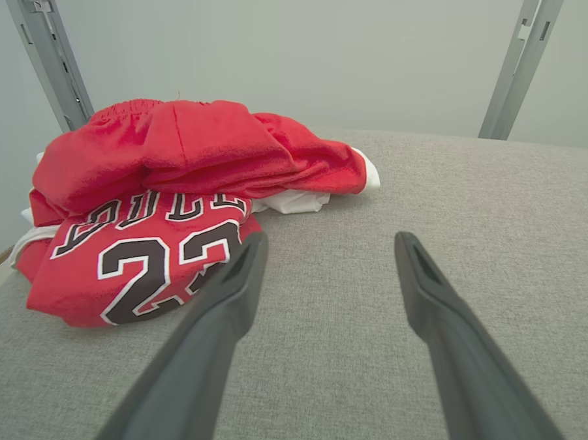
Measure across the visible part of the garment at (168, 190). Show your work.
Actual size: about 22.9 cm
Edges: (26, 276), (289, 118)
Size in pixels = sqrt((289 - 26)^2 + (276 - 118)^2) = 307 px
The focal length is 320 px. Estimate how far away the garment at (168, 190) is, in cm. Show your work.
Distance from the camera = focal length * actual size / size in pixels = 320 * 22.9 / 307 = 23.9 cm
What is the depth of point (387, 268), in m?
0.251
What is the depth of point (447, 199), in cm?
32.2
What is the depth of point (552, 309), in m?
0.226
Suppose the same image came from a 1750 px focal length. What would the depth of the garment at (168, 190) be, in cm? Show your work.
Distance from the camera = focal length * actual size / size in pixels = 1750 * 22.9 / 307 = 130.5 cm
